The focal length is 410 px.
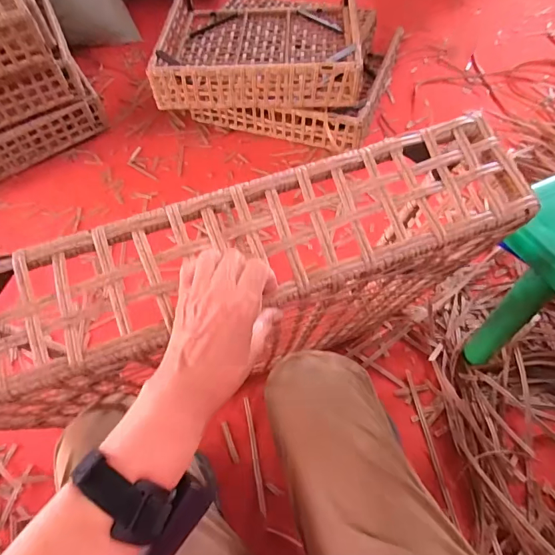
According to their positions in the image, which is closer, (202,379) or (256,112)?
(202,379)

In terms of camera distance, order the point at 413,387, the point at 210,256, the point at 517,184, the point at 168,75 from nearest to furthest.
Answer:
the point at 210,256 → the point at 517,184 → the point at 413,387 → the point at 168,75

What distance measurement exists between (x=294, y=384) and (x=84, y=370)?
0.23 metres

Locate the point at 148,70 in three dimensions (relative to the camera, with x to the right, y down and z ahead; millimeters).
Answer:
(-385, -617, 1204)

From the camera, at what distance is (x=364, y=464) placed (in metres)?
0.42

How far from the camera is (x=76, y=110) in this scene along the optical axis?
4.408 ft

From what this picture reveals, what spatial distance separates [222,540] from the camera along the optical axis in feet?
1.43

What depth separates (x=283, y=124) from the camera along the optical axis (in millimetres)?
1381

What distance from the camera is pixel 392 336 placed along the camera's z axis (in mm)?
1010

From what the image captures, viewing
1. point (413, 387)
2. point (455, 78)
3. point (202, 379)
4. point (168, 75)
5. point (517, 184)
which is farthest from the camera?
point (455, 78)

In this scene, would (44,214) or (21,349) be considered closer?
(21,349)

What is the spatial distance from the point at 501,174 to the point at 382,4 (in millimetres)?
1940

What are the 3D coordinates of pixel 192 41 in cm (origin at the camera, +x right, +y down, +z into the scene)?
(-31.8, -87.8, 150.2)

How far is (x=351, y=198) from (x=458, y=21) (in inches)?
75.95

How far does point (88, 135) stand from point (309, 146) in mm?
783

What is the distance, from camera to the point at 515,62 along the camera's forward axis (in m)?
1.66

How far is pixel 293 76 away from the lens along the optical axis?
1219 millimetres

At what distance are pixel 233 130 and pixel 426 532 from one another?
1.36m

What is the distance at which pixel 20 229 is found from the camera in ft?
4.00

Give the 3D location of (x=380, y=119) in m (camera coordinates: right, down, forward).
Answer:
(0.376, -0.579, 1.494)

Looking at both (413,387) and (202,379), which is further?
(413,387)

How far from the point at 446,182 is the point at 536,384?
774mm

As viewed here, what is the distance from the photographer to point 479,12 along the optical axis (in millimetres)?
1876
